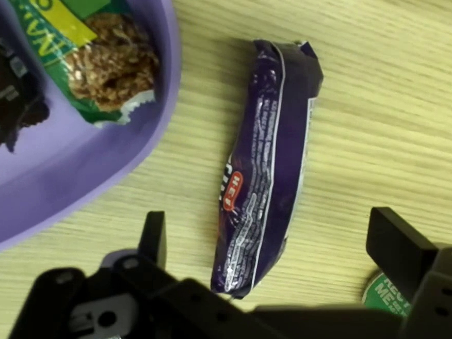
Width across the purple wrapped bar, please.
3.6 centimetres

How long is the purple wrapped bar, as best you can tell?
12.6 centimetres

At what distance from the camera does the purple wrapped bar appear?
16.4 centimetres

